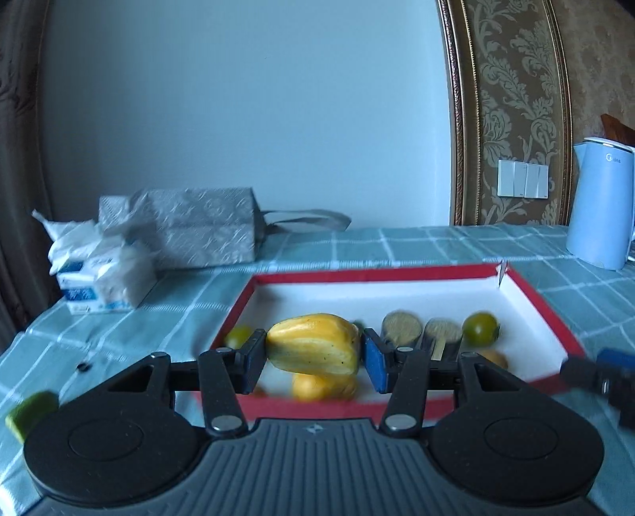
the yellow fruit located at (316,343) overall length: 1.8 in
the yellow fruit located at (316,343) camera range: 5.3 in
